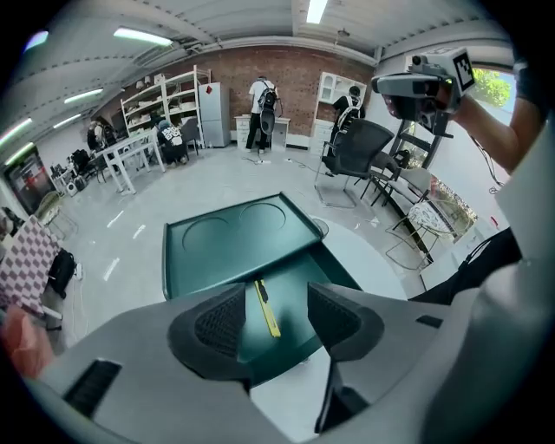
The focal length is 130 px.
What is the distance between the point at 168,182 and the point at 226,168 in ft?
4.797

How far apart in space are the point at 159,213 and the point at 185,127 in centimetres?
251.8

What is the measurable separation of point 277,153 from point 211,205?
3.147 m

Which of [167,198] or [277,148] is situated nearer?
[167,198]

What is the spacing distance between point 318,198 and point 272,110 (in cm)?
294.9

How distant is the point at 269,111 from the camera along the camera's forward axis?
3.110 meters

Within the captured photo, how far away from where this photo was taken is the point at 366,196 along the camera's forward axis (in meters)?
2.839

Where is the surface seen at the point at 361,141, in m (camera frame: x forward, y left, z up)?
(1.566, -1.206, 1.139)

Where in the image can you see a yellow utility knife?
[267,308]

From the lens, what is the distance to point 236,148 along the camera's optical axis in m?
4.375

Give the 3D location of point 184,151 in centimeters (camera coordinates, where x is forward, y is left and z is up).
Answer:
(283.7, 253.2, 183.4)

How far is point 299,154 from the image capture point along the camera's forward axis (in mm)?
4441

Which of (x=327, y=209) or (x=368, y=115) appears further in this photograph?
(x=368, y=115)

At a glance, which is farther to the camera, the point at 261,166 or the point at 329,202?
the point at 261,166

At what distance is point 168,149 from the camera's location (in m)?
2.532

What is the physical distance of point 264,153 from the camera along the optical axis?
4.170m

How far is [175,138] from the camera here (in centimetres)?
241.6

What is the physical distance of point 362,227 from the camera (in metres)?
2.046
